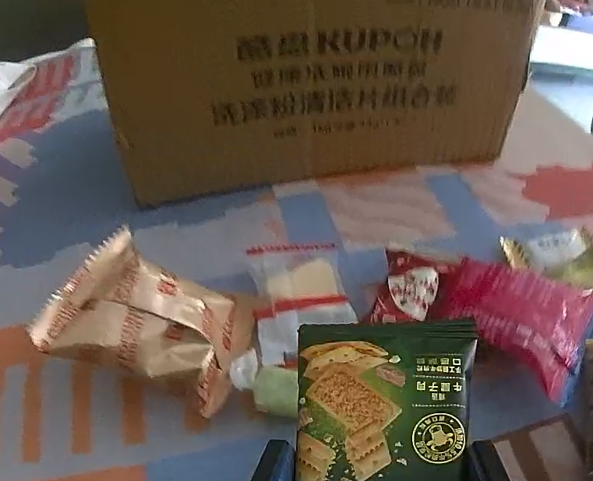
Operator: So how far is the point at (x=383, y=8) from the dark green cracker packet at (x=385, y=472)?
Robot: ~20.0 cm
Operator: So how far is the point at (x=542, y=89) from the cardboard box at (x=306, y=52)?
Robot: ~231.9 cm
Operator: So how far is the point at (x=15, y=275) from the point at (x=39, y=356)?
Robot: ~6.8 cm
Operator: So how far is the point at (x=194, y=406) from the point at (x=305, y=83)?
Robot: ~15.9 cm
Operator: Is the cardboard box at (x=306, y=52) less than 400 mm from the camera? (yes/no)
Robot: Yes
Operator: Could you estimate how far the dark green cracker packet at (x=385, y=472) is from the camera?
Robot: ~10.2 cm
